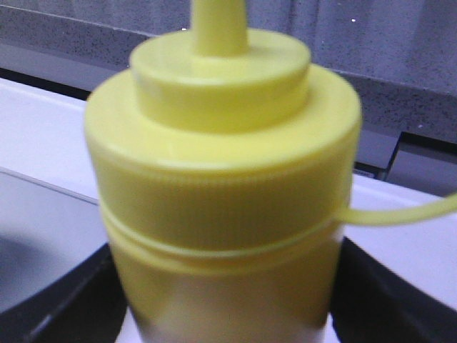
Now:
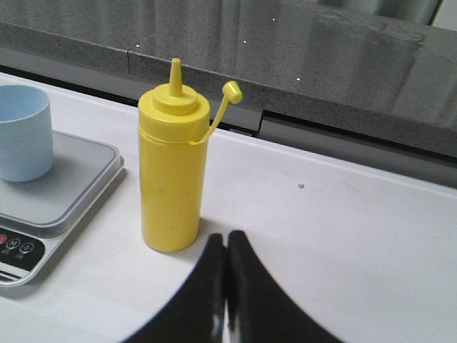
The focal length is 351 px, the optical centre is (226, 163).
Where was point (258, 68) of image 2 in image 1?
[393, 59]
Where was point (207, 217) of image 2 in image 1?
out of view
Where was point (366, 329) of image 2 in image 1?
out of view
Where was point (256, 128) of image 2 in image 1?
[385, 165]
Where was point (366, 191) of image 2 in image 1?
out of view
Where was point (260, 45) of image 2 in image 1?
[380, 24]
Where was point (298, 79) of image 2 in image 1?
out of view
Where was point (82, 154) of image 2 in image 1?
[64, 234]
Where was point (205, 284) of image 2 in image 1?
on the gripper
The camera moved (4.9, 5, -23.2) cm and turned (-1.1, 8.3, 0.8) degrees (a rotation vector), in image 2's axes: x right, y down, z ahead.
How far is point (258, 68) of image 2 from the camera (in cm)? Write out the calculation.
In image 1: (393, 59)
Lens distortion: small
Corrected for the turn = (393, 59) rotated by (1.1, -8.3, -0.8) degrees = (334, 56)
Shift in x = 334 − 258 = 76 px
Pixels from centre = 334 − 226 = 108 px
Depth = (focal length × move right − pixels from centre × move ahead) / shift = (351 × 4.9 − 108 × (-23.2)) / 76 = (1719.9 − (-2505.6)) / 76 = 4225.5 / 76 = 55.6 cm
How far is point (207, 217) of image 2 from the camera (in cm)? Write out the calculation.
In image 1: out of view, so can't triangulate
Depth ≈ 42.5 cm
